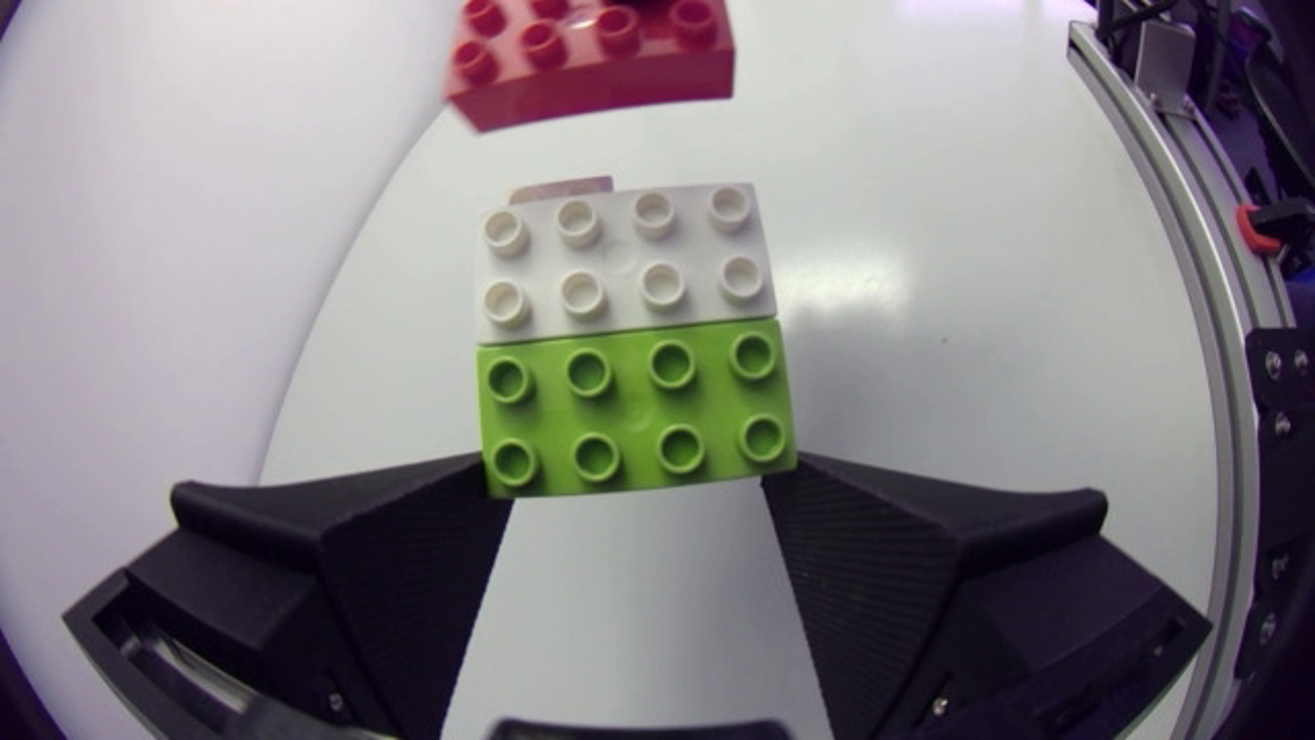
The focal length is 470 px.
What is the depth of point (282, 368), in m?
0.507
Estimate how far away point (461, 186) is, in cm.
48.5
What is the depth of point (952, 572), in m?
0.042
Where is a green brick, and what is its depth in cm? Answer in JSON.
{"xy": [619, 412], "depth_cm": 9.6}
